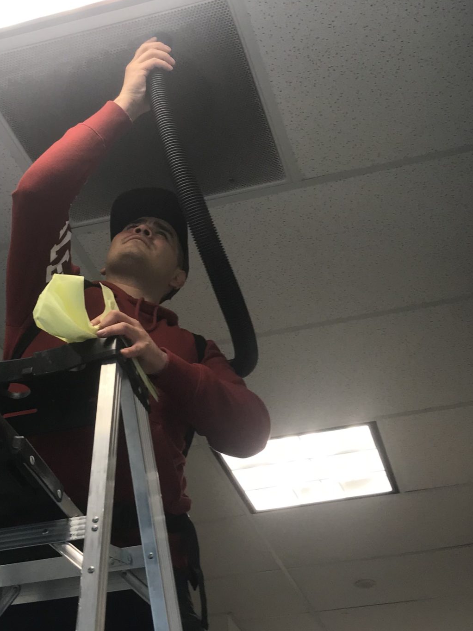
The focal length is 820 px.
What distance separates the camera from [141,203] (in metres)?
2.02

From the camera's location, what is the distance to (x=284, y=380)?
2938mm

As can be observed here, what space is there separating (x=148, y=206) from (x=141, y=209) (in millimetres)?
18

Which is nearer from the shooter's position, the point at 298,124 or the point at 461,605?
the point at 298,124

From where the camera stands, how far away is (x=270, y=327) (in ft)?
8.91

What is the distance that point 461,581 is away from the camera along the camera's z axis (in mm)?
4220

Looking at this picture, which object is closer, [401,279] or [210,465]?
[401,279]

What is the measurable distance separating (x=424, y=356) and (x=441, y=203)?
69cm

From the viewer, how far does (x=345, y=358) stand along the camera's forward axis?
2839 mm

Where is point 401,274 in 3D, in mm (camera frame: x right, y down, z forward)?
(505, -127, 2516)

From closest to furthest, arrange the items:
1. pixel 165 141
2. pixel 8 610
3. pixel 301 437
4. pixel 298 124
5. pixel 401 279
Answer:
pixel 8 610 < pixel 165 141 < pixel 298 124 < pixel 401 279 < pixel 301 437

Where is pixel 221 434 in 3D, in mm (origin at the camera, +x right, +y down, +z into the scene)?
(-30, 227, 1577)

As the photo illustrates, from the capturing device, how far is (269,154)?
2.16 meters

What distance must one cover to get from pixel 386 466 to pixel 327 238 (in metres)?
1.35

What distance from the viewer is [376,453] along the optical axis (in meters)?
3.33

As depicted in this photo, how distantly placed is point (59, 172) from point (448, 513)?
2731mm

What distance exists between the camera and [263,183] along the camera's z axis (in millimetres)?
2243

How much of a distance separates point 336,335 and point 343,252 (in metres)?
0.40

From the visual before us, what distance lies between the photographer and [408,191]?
2273 millimetres

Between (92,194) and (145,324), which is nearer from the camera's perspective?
(145,324)

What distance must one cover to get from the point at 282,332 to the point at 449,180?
2.54 feet

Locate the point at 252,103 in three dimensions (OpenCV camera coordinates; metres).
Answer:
(0.04, -0.54, 2.04)

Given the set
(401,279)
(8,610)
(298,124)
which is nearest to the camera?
(8,610)
